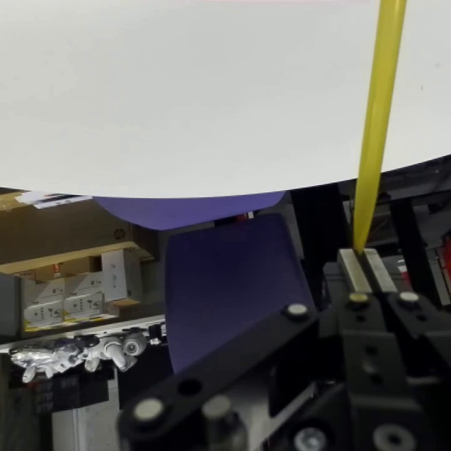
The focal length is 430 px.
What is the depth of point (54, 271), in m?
1.928
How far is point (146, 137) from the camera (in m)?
0.463
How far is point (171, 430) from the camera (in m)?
0.080
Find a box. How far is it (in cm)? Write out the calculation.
Location: (122, 284)
Opposite edges: (120, 250), (123, 305)
Span in pixels = sqrt((123 - 120)^2 + (305 - 250)^2) = 55 px
Actual span: about 24.0 cm
Depth = focal length * actual span / span in pixels = 430 * 24.0 / 55 = 187.6 cm
